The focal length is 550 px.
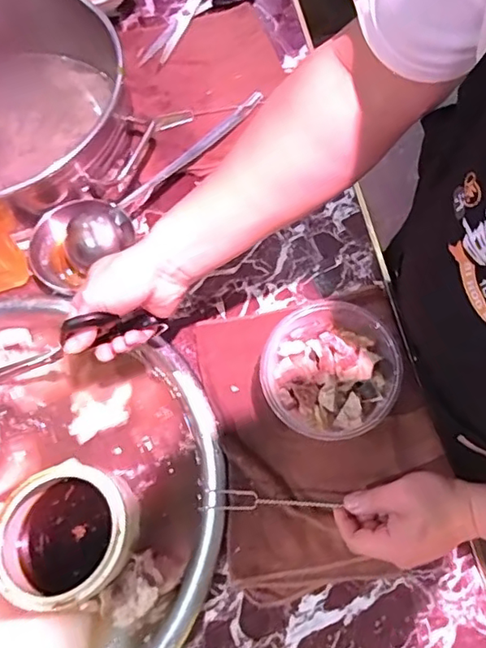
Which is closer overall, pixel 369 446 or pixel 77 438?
pixel 369 446

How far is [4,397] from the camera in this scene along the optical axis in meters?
0.653

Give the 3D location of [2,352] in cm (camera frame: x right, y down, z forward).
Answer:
(-26.1, 2.8, 66.6)

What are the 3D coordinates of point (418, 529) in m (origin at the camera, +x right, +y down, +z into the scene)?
(0.156, 0.178, 0.479)

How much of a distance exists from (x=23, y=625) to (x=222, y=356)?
30.7cm

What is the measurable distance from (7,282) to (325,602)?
0.491 m

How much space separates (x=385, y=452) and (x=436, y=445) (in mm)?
55

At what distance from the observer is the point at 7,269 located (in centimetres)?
66.3

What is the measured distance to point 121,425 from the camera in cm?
64.4

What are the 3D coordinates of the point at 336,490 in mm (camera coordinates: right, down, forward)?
(99, 168, 570)

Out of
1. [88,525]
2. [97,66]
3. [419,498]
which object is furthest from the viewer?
[97,66]

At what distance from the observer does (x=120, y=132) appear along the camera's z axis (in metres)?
0.698

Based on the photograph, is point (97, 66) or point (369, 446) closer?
point (369, 446)

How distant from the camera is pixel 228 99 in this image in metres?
0.755

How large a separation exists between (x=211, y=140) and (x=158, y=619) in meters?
0.537

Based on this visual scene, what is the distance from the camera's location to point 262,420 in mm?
597

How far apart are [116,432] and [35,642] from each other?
7.76 inches

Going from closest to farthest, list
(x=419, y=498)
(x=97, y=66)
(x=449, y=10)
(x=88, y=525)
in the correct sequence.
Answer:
(x=449, y=10)
(x=419, y=498)
(x=88, y=525)
(x=97, y=66)

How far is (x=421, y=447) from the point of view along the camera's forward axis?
572 mm

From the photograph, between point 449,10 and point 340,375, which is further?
point 340,375

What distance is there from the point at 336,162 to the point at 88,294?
0.246 metres

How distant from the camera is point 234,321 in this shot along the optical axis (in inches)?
25.14

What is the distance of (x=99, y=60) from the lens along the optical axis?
2.712 ft
